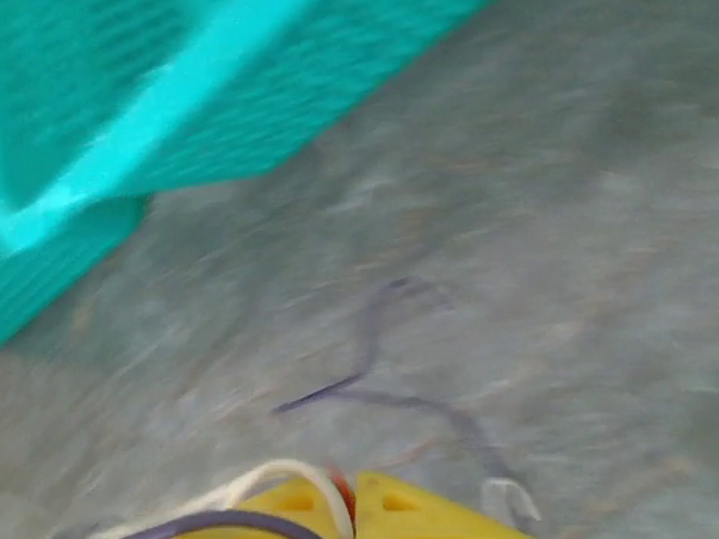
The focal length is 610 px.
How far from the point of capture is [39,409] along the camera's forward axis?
36.9 cm

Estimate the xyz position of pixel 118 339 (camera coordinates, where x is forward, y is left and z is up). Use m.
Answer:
(0.325, 0.130, -0.038)

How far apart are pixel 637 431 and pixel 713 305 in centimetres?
4.2

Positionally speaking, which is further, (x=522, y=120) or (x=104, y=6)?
(x=104, y=6)

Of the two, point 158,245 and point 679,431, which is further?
point 158,245

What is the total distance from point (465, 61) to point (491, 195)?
0.164 feet

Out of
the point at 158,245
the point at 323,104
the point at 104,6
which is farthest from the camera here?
the point at 158,245

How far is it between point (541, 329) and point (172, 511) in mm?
205

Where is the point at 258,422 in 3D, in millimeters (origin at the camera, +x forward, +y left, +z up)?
(264, 44, -67)

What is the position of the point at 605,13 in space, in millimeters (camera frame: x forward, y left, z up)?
(189, -77, 80)

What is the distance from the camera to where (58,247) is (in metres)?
0.28

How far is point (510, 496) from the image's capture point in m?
0.20

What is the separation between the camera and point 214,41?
132 millimetres

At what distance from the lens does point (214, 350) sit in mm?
282

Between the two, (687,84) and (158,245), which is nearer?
(687,84)

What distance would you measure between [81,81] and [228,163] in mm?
70

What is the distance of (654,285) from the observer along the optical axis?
0.581 ft

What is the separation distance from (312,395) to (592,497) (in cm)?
11.2

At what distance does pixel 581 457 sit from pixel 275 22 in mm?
152

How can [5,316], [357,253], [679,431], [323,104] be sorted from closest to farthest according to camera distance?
[679,431] → [323,104] → [357,253] → [5,316]

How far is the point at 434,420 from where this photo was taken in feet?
0.71

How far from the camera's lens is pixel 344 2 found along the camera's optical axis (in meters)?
0.15

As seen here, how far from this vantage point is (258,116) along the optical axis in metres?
0.20
